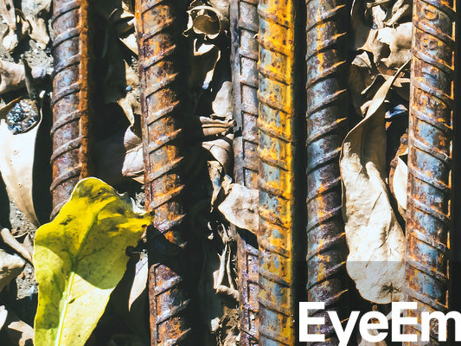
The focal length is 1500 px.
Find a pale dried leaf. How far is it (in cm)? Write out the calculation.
Location: (371, 208)
Endpoints: (378, 301), (384, 81)
Size in pixels = sqrt((384 - 378)^2 + (301 - 81)^2) = 220 px
True size ≈ 8.1 cm
Distance = focal length * true size / size in pixels = 1500 * 8.1 / 220 = 55.2 cm
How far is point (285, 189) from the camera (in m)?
0.554
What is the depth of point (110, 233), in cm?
56.6
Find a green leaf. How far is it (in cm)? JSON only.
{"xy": [79, 277], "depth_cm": 56.7}
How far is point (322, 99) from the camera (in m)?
0.556
